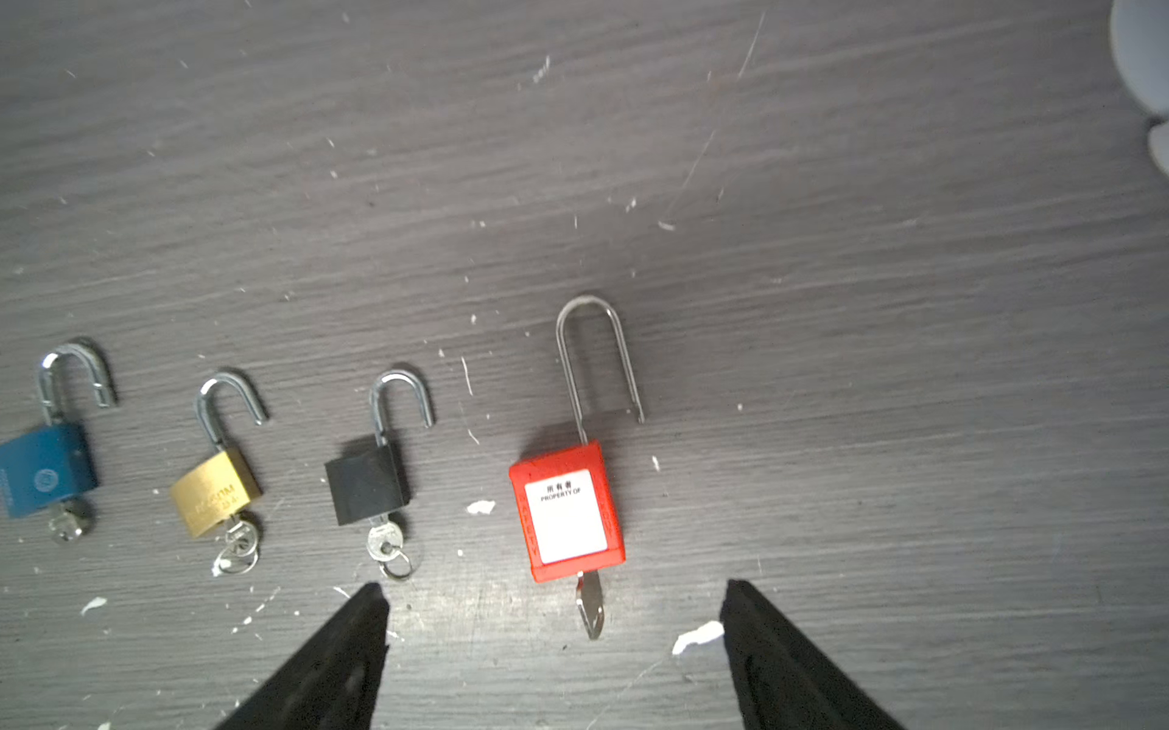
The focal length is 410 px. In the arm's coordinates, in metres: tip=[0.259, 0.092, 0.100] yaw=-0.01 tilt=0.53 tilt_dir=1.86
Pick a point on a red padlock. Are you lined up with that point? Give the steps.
Red padlock: pixel (568, 513)
Spot straight below the gripper: (583, 512)
Error right in the image: about -0.006 m
Error up in the image: about 0.000 m
Image right, in the arm's axes = (cos(yaw), sin(yaw)) = (cos(-0.01), sin(-0.01)) = (1.000, -0.010)
Image up, in the arm's axes = (-sin(yaw), cos(yaw)) = (0.010, 1.000)
Move = error right * image right + error up * image up = -0.006 * (1.000, -0.010) + 0.000 * (0.010, 1.000) = (-0.006, 0.000) m
Target = tip + move = (0.259, 0.092) + (-0.006, 0.000) = (0.253, 0.092) m
Length of the move = sqrt((-0.006)^2 + 0.000^2) = 0.006 m
Lined up (within 0.02 m)? 0.006 < 0.02, so yes
